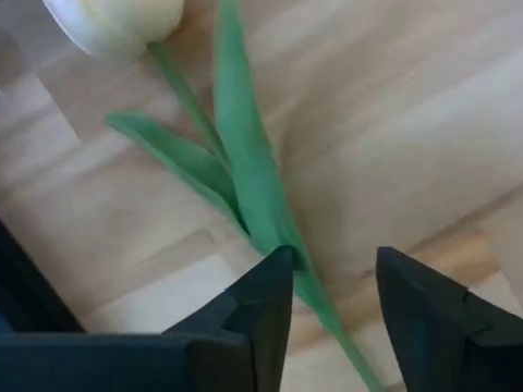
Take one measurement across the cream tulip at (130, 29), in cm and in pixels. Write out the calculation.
Actual size ≈ 2.9 cm
Endpoints: (61, 29), (174, 29)
Size in the image = 174 - 61 = 113 px
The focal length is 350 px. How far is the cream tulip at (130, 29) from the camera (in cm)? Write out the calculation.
Depth = focal length * actual size / size in the image = 350 * 2.9 / 113 = 9.0 cm
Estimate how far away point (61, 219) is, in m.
0.129
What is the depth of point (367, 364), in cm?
13.2
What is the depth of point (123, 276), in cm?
13.2
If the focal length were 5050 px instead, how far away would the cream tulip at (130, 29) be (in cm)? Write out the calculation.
Depth = focal length * actual size / size in the image = 5050 * 2.9 / 113 = 129.6 cm
